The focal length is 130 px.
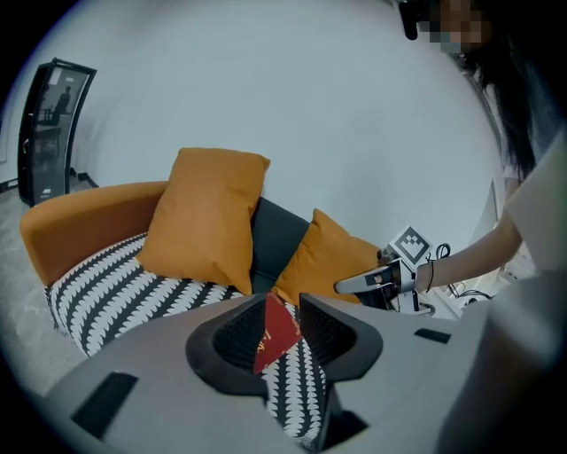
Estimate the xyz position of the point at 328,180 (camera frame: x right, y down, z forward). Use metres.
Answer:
(0.202, -0.222, 0.580)

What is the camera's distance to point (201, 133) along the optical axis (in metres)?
0.507

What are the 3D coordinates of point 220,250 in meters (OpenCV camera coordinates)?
(-0.162, 0.055, 0.318)

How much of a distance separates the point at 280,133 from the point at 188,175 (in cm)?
41.4

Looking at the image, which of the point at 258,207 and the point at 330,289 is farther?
the point at 258,207

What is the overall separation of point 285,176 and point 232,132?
0.323 meters

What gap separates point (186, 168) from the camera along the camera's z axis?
37.4 cm

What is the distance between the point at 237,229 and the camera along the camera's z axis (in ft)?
1.204

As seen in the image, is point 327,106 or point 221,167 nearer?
point 221,167

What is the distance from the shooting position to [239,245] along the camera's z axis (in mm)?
362

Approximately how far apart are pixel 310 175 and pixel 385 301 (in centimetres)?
54.0

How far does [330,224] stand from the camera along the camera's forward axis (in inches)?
18.99

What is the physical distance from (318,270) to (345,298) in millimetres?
152

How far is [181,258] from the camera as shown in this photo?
28.9cm

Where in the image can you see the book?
(279,332)

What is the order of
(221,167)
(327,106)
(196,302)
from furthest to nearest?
(327,106) > (221,167) > (196,302)

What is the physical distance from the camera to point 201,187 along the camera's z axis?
0.347 meters

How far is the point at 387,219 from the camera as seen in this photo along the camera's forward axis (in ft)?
2.074
